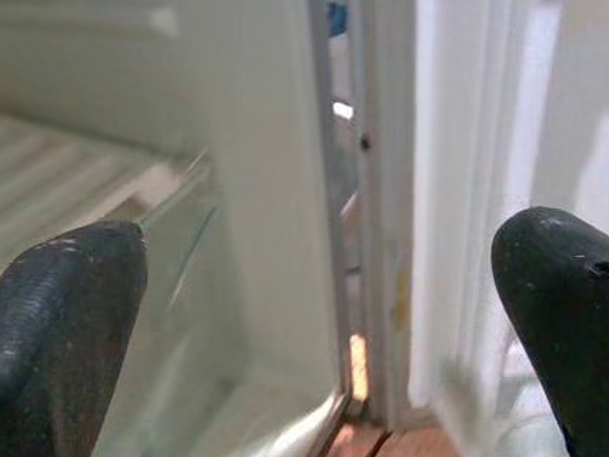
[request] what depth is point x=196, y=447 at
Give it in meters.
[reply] 0.455 m
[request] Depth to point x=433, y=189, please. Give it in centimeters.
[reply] 32.4 cm
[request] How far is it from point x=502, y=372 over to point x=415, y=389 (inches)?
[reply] 5.7 in
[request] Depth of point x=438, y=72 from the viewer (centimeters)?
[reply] 27.8 cm
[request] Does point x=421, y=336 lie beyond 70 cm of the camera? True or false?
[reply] False
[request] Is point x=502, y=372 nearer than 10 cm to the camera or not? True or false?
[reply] False
